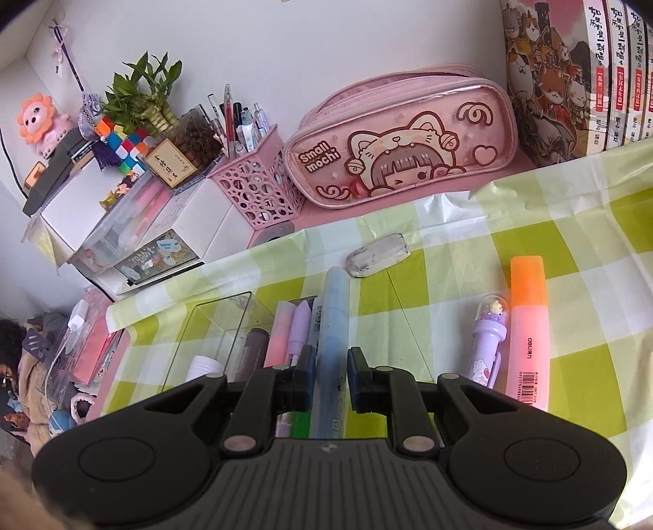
### In terms of distance from the camera, does the orange-capped pink highlighter at (527, 330) exceed point (393, 352)?
nope

### In terms of distance from the camera, does point (163, 82) exceed the lilac novelty pen at (488, 343)?
yep

### In terms of distance from the camera, does the pale blue translucent pen at (333, 326) exceed point (151, 131)?
nope

### In terms of distance from the camera, does point (352, 40) exceed point (341, 342)?
yep

